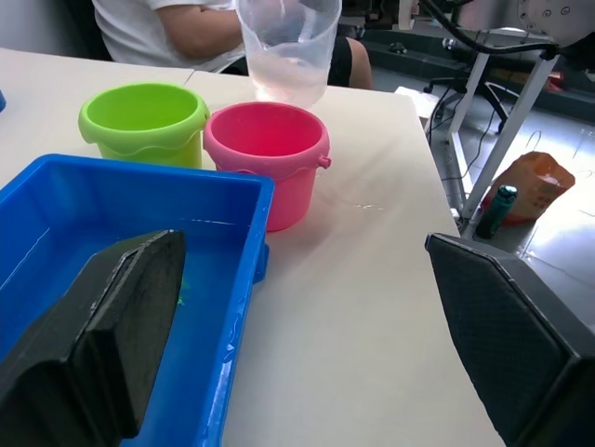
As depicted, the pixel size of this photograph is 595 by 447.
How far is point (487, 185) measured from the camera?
144.7 cm

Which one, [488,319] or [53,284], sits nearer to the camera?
[488,319]

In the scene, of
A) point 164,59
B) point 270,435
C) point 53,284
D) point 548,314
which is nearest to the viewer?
point 548,314

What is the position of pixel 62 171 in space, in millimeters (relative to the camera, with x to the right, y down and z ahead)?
(-190, -41, 295)

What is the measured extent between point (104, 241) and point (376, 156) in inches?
13.48

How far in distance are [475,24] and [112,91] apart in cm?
35.2

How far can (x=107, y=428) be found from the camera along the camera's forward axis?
0.208ft

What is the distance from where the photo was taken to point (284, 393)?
9.58 inches

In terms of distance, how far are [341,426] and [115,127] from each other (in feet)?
1.122

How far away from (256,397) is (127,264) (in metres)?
0.201

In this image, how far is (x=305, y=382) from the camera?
0.250 meters

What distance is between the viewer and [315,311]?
29.7 centimetres

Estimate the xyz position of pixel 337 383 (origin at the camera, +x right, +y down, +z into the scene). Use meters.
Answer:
(0.028, 0.111, 0.252)

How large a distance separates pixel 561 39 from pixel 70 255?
17.72 inches

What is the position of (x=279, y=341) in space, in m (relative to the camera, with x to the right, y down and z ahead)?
(-0.012, 0.088, 0.273)

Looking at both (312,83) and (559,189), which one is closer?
(312,83)

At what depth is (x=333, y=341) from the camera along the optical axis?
0.276 m

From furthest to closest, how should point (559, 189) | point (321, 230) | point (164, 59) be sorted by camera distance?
point (559, 189) → point (164, 59) → point (321, 230)

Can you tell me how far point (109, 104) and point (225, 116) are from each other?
12.2cm

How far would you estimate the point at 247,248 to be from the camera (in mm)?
236

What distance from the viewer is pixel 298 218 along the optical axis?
35.9cm

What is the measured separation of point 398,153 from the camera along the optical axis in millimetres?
506

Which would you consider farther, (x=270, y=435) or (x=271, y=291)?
(x=271, y=291)
